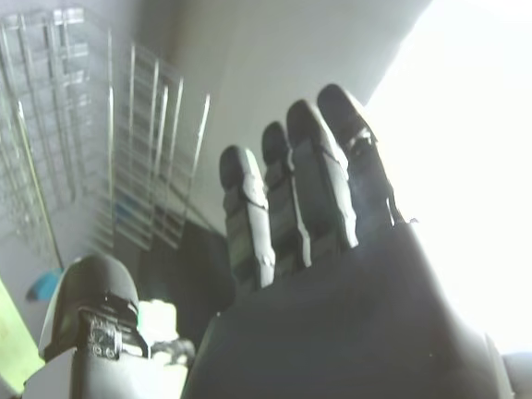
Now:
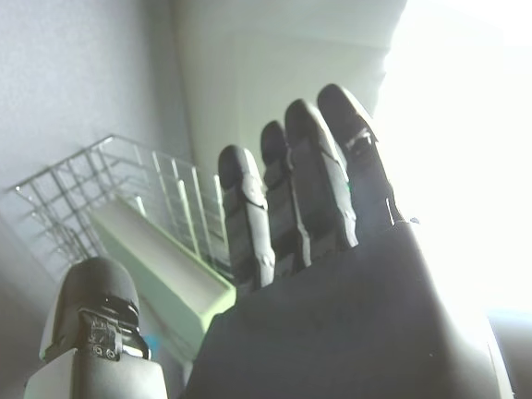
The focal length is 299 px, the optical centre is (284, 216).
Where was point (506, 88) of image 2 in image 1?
[493, 109]
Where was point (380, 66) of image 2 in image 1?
[395, 47]
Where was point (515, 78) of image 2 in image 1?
[504, 102]
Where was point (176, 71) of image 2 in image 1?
out of view
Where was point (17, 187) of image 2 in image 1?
out of view
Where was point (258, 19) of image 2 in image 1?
out of view
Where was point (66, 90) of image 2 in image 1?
out of view
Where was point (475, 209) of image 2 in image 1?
[426, 213]
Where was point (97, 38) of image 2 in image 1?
out of view
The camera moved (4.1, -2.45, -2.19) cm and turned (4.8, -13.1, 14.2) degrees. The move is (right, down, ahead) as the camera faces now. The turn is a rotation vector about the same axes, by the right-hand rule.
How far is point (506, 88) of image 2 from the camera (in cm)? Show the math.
Match in image 1: (493, 109)
Lens distortion: small
Without the rotation = (493, 109) rotated by (-4.8, 13.1, -14.2) degrees = (566, 53)
Shift in x = 566 − 506 = 60 px
Pixels from centre = 566 − 284 = 282 px
Depth = (focal length × move right − pixels from centre × move ahead) / shift = (299 × 4.1 − 282 × (-2.19)) / 60 = (1225.9 − (-617.58)) / 60 = 1843.48 / 60 = 30.7 cm
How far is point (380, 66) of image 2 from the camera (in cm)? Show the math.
Match in image 1: (395, 47)
Lens distortion: small
Without the rotation = (395, 47) rotated by (-4.8, 13.1, -14.2) degrees = (426, 32)
Shift in x = 426 − 380 = 46 px
Pixels from centre = 426 − 284 = 142 px
Depth = (focal length × move right − pixels from centre × move ahead) / shift = (299 × 4.1 − 142 × (-2.19)) / 46 = (1225.9 − (-310.98)) / 46 = 1536.88 / 46 = 33.4 cm
